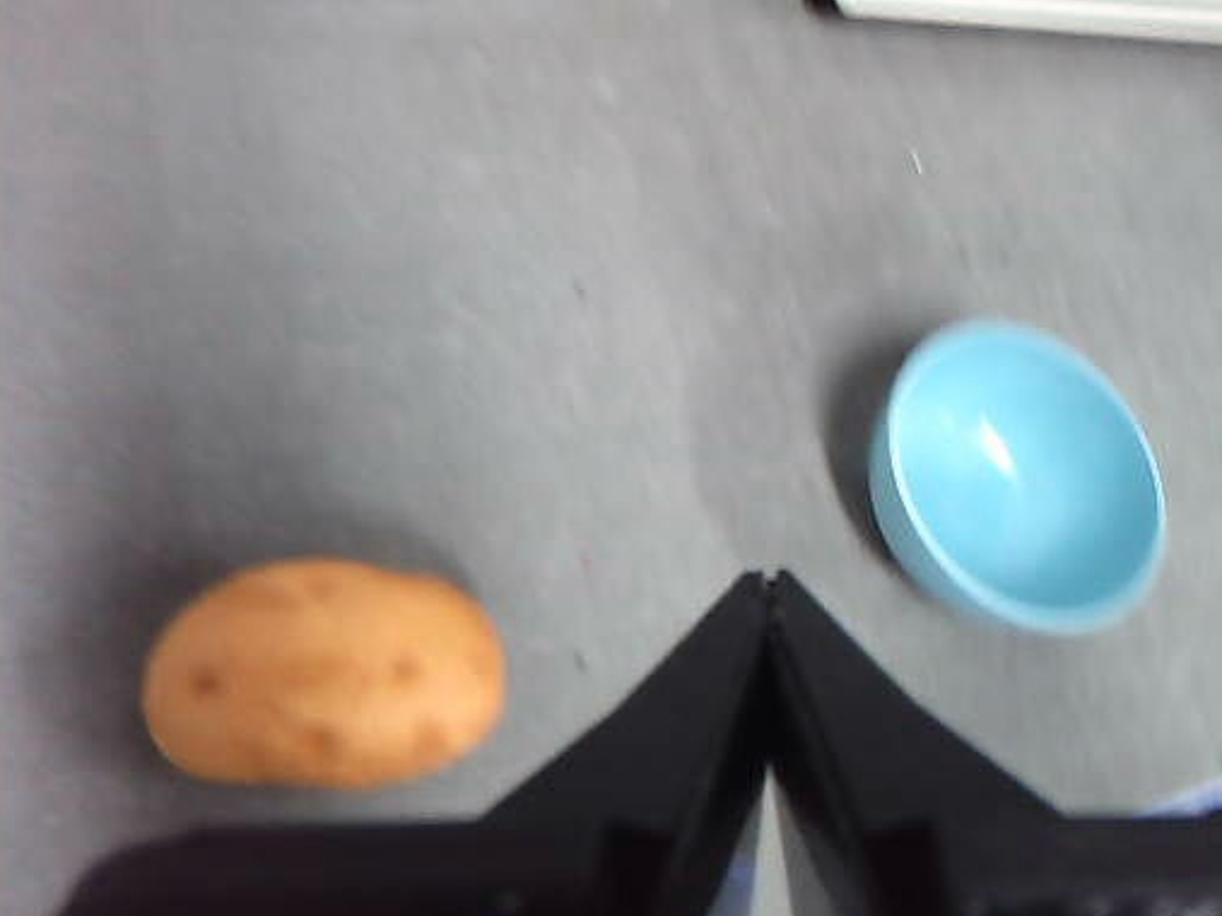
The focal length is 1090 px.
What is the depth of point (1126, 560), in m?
0.417
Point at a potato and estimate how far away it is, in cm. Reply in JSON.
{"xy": [321, 671], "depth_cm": 28.6}
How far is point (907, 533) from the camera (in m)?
0.394
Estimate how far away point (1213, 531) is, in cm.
50.6
